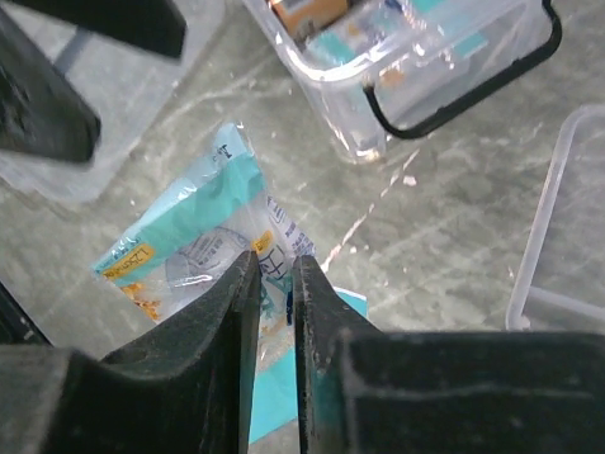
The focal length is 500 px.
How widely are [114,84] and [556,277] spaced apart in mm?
363

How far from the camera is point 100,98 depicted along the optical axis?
41.3 centimetres

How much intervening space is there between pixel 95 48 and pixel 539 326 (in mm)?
408

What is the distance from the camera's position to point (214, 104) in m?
0.385

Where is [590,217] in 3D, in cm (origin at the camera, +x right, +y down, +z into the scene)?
(17.6, -0.6, 30.5)

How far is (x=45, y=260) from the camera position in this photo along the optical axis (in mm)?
388

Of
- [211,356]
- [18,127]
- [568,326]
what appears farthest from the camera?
[568,326]

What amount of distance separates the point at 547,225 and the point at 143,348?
0.290 meters

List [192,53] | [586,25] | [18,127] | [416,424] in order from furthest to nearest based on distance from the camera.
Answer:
[192,53] > [586,25] > [18,127] > [416,424]

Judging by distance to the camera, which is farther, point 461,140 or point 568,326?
point 461,140

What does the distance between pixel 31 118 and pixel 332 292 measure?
74 mm

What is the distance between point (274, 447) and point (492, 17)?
273 mm

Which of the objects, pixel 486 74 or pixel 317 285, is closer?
pixel 317 285

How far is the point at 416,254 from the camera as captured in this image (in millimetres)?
323

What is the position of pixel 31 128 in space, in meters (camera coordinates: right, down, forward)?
(-0.058, -0.021, 0.105)

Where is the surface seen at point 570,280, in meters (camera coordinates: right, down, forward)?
(0.159, 0.032, 0.299)

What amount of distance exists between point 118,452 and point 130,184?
367mm

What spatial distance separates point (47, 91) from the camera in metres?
0.100

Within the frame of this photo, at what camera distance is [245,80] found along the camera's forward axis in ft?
1.261

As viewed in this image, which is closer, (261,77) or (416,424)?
(416,424)

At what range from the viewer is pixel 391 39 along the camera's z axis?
228mm

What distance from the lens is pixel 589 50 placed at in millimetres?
328

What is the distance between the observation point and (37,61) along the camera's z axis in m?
0.097
